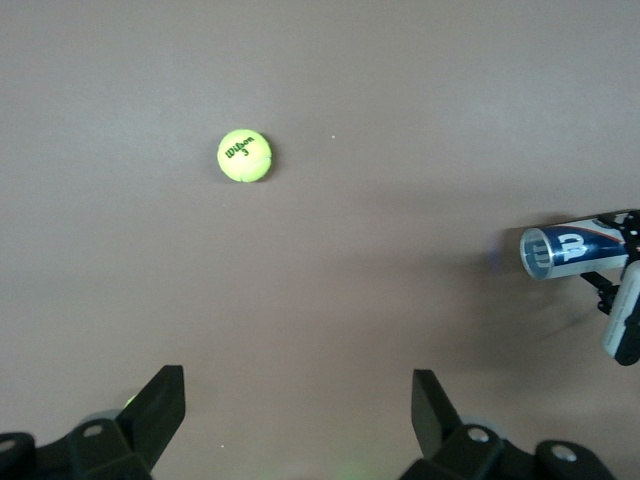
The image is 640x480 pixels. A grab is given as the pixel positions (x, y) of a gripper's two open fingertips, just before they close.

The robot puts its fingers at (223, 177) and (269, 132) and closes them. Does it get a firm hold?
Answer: Yes

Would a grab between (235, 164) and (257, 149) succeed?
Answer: No

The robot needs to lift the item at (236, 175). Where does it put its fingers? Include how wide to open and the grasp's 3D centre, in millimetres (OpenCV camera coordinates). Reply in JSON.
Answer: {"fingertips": [[245, 122], [245, 188]], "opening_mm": 86, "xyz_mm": [-103, -117, 516]}

